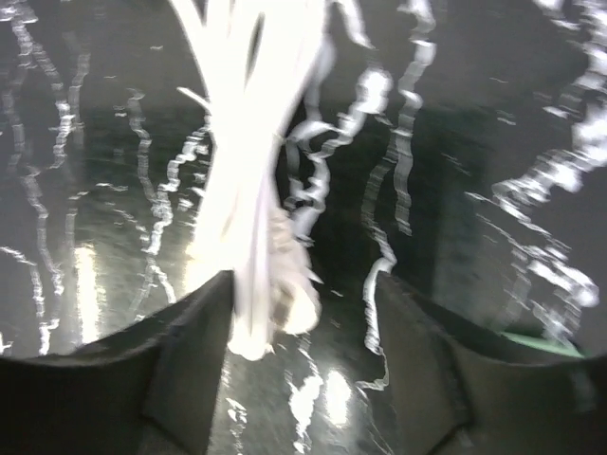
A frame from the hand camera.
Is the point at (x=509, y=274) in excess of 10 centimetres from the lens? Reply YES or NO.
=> YES
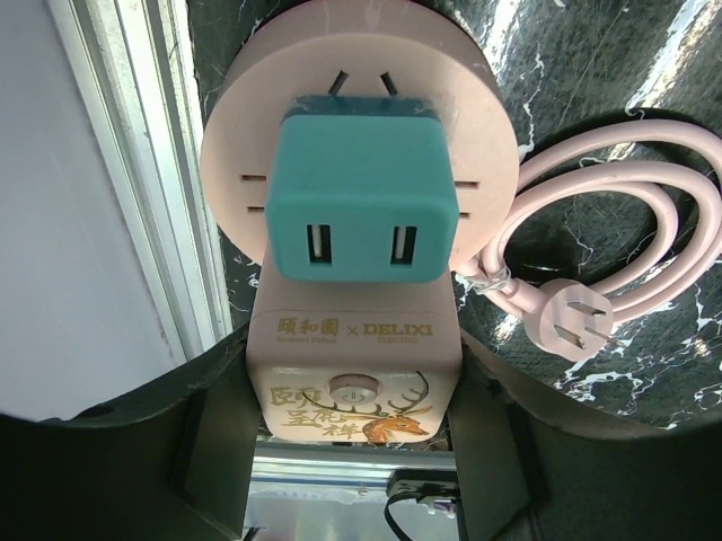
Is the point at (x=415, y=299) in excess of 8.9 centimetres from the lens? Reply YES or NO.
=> YES
